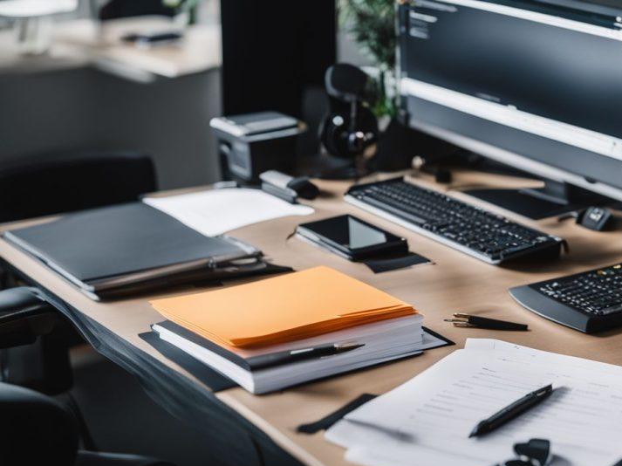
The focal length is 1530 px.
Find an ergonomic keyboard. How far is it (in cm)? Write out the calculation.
Pixel: (454, 222)
Edges: (350, 188), (557, 256)
Apparent size = sqrt((557 - 350)^2 + (256 - 188)^2) = 218 px
True size ≈ 31.6 cm
Distance = focal length * true size / apparent size = 1530 * 31.6 / 218 = 221.8 cm
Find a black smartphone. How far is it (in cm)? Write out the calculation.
Pixel: (352, 238)
Edges: (297, 228), (408, 248)
Apparent size = sqrt((408 - 297)^2 + (248 - 228)^2) = 113 px
True size ≈ 16.0 cm
Distance = focal length * true size / apparent size = 1530 * 16.0 / 113 = 216.6 cm
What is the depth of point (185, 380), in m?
1.754
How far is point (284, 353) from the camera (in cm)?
174.5
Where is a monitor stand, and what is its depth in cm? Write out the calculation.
Pixel: (537, 199)
Edges: (462, 192), (597, 202)
Apparent size = sqrt((597 - 462)^2 + (202 - 192)^2) = 135 px
True size ≈ 20.7 cm
Distance = focal length * true size / apparent size = 1530 * 20.7 / 135 = 234.6 cm
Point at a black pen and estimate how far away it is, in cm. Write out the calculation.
Pixel: (300, 355)
Edges: (249, 363), (365, 344)
Apparent size = sqrt((365 - 249)^2 + (363 - 344)^2) = 118 px
True size ≈ 13.3 cm
Distance = focal length * true size / apparent size = 1530 * 13.3 / 118 = 172.4 cm
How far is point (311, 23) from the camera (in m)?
2.874
